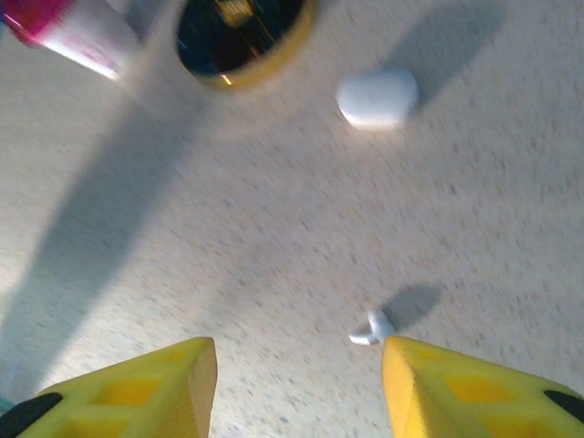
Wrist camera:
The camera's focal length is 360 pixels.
Is the pink-lidded cup closer to the image's left edge than to its right edge? -> Yes.
As the wrist camera sees it, which direction, left or right, takes the gripper away from contact with the pink-lidded cup? -> Right.
